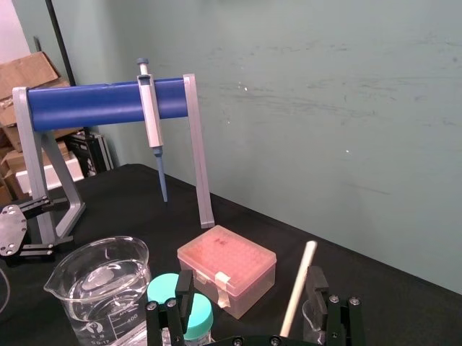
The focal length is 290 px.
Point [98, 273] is 0.089 m above the table.
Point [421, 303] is 0.000 m above the table.
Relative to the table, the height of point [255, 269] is 0.052 m.
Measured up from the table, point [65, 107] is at 0.242 m.
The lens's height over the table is 0.313 m.
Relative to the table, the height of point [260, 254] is 0.053 m.
